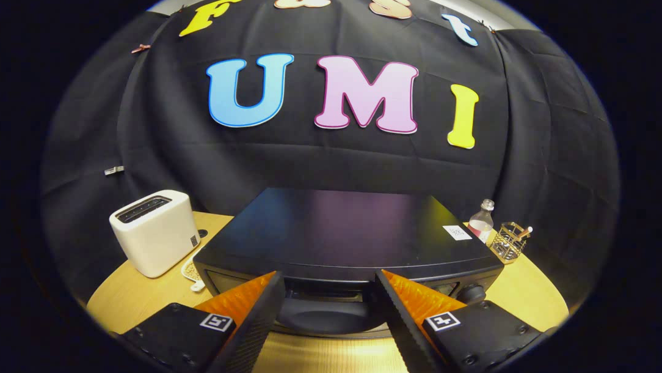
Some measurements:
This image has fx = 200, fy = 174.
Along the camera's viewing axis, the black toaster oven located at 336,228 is 212 mm out.
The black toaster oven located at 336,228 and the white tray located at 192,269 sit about 334 mm from each other.
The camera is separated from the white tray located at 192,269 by 303 mm.
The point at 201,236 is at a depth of 459 mm.
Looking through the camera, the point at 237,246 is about 167 mm away.
